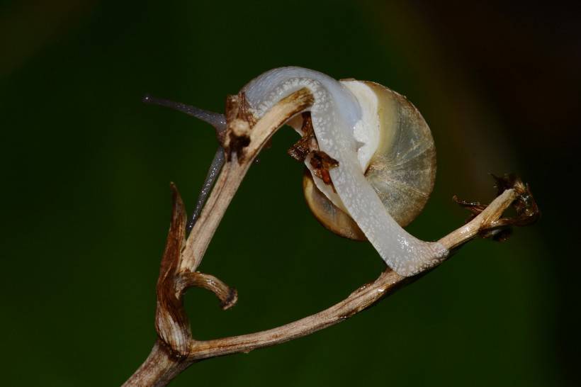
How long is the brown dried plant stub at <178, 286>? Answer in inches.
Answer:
About 0.5 in.
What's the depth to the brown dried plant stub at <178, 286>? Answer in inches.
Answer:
The depth is 2.8 in.
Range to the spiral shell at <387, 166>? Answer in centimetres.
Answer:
Maybe 8.7 cm.
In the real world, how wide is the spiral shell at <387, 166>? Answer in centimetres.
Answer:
I'd estimate 1.3 cm.
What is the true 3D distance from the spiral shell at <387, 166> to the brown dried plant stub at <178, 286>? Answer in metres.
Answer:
Around 0.025 m.
